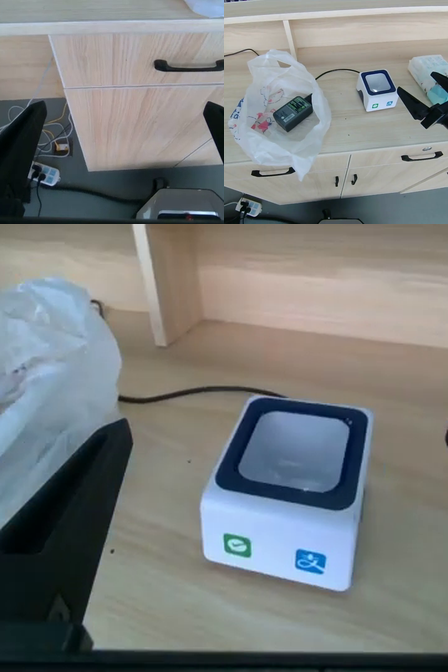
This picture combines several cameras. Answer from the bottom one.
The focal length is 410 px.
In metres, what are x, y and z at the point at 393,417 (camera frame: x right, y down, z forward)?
(0.169, -0.030, 0.390)

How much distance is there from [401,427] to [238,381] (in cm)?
18.9

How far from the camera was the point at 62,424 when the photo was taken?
0.31 metres

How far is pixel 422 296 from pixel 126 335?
404 mm

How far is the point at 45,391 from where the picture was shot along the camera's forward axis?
0.984ft

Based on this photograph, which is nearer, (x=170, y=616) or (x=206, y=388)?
(x=170, y=616)

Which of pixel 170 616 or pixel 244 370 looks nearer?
pixel 170 616

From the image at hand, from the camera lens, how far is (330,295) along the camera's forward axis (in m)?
0.51

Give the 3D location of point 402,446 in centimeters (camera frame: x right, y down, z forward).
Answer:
(16.3, -0.2, 35.6)

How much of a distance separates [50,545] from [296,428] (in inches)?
8.56

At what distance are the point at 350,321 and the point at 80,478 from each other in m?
0.50

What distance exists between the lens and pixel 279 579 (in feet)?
0.85

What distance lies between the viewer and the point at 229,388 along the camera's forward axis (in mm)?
455

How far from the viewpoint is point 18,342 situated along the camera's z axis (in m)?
0.45

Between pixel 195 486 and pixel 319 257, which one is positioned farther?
pixel 319 257

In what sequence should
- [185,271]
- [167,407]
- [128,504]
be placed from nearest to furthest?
[128,504], [167,407], [185,271]

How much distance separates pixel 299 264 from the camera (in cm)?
50.9

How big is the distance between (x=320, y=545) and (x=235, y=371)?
0.30 meters

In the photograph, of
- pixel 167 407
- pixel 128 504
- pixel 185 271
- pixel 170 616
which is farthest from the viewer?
pixel 185 271

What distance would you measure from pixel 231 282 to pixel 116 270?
0.657ft

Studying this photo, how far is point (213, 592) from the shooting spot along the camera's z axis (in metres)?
0.26

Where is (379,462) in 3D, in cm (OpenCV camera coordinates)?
(13.4, 1.2, 34.1)

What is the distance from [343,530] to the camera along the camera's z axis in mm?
217
